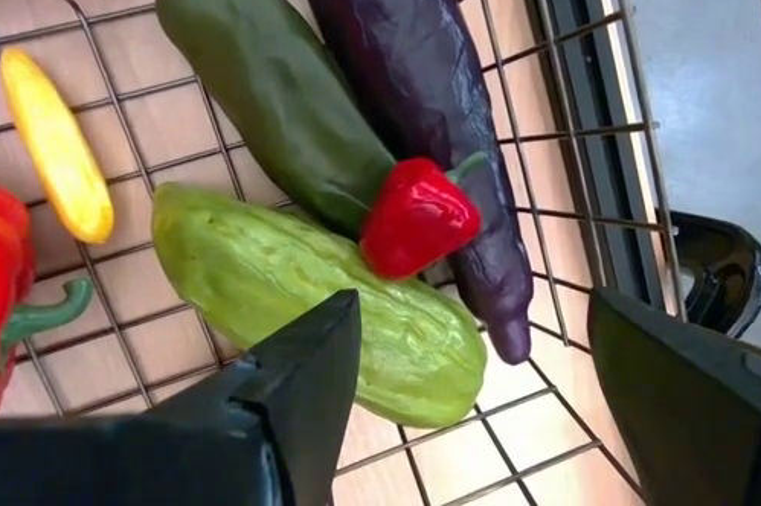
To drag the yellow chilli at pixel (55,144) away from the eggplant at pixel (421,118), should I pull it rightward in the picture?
no
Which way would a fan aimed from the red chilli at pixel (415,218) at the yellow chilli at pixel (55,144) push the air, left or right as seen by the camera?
left
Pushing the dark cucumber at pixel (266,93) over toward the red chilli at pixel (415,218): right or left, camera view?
right
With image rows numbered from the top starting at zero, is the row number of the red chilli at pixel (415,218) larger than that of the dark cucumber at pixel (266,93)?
yes
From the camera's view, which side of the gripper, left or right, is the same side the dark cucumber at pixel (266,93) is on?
left
